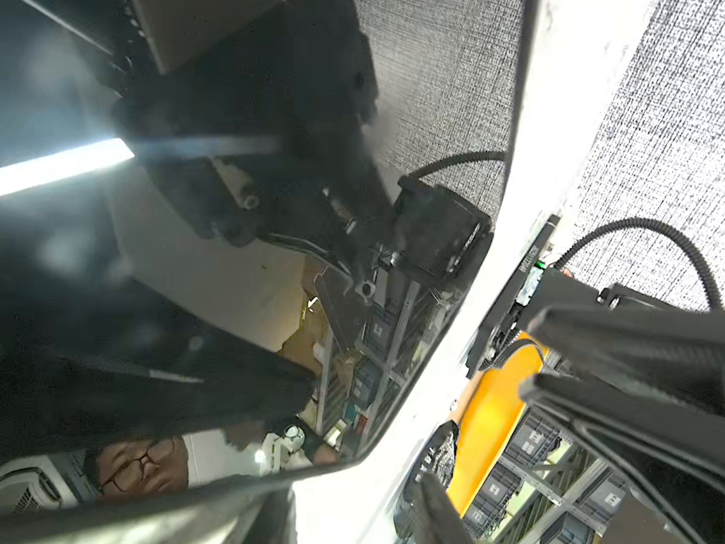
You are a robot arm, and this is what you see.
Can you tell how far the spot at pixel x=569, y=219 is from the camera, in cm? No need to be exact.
63 centimetres.
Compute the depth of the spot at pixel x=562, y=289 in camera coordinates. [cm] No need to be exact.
38 centimetres.
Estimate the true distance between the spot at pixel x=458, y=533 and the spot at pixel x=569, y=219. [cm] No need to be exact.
64 centimetres.
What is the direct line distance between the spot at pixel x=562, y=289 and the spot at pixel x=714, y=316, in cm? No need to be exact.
30 centimetres.
